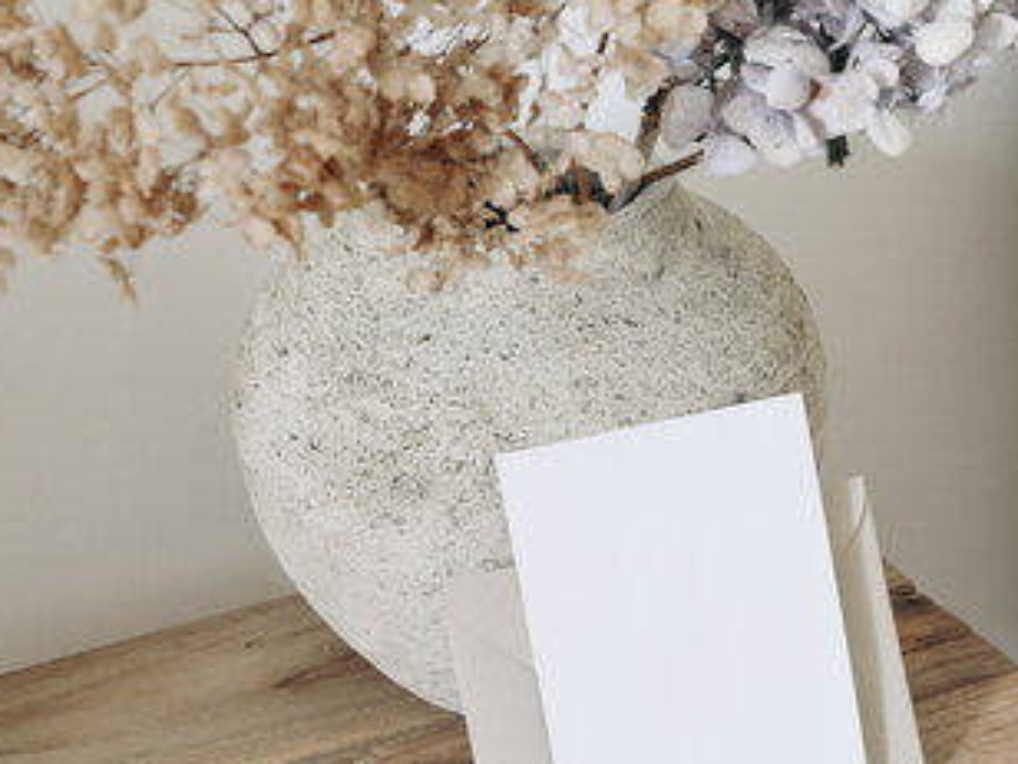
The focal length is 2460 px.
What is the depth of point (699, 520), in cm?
100.2
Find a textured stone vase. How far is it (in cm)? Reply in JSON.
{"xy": [480, 388], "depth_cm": 100.4}
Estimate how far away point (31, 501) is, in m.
1.25
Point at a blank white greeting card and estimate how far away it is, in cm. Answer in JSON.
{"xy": [689, 646], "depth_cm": 100.5}
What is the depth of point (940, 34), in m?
0.93
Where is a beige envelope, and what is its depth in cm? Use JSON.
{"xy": [527, 719], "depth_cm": 100.6}
